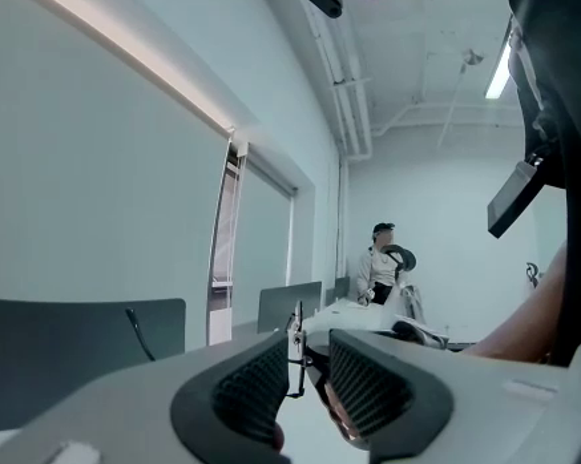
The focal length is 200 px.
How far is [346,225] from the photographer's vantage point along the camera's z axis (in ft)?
7.351

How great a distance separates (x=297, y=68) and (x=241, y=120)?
0.678m

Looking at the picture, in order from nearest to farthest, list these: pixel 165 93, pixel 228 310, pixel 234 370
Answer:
pixel 234 370
pixel 165 93
pixel 228 310

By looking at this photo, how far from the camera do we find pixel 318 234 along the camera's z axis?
159.8 centimetres

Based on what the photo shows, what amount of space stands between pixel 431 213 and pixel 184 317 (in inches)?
92.44

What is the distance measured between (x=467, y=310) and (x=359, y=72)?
255.3 centimetres

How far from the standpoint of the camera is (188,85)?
0.644 m

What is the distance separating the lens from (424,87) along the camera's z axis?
1590 mm

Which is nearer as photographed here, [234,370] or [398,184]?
[234,370]

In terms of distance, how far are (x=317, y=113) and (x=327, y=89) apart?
1.261 feet

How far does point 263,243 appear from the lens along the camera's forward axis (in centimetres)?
125.2

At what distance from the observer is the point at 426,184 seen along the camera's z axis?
6.408 feet

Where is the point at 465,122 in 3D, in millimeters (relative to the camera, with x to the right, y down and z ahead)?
(2028, -1316, 1701)

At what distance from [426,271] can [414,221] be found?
572 mm

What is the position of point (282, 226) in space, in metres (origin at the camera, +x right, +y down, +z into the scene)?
(-0.059, -0.039, 1.452)

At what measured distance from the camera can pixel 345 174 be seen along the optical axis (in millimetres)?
2189

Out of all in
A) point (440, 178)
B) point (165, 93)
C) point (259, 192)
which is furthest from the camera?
point (440, 178)

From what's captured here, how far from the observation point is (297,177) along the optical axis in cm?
141.9

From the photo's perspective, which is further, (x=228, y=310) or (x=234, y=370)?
(x=228, y=310)

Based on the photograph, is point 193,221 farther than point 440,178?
No

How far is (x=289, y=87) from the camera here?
1072 mm

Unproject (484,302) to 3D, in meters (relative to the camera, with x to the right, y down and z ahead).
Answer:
(2.049, 0.749, 1.516)

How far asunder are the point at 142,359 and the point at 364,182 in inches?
95.68
